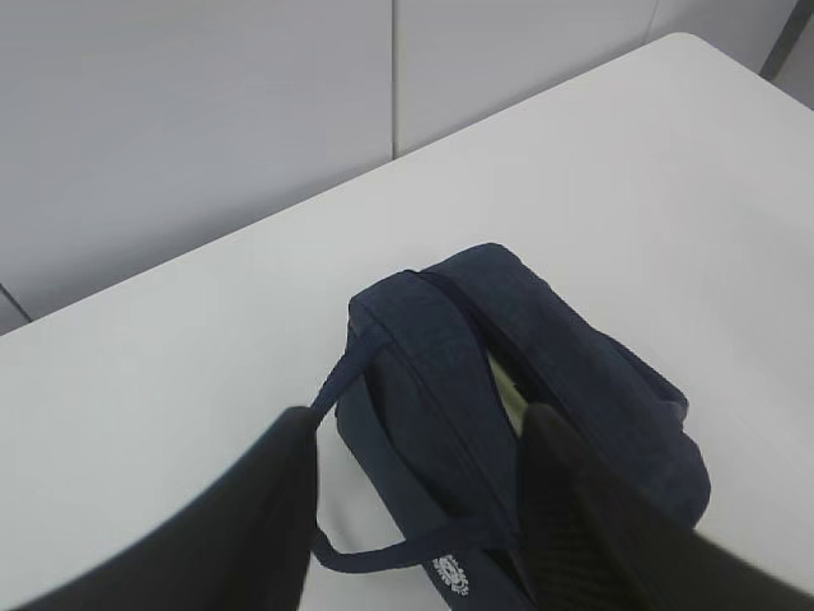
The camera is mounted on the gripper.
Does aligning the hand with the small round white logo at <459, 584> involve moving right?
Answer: Yes.
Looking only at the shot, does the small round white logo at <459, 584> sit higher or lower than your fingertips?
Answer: In the shot, the small round white logo at <459, 584> appears lower than the fingertips.
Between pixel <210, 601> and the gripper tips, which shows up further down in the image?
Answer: Pixel <210, 601> is further down in the image.
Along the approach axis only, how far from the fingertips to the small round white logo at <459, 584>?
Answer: About 0.194 metres along the axis.
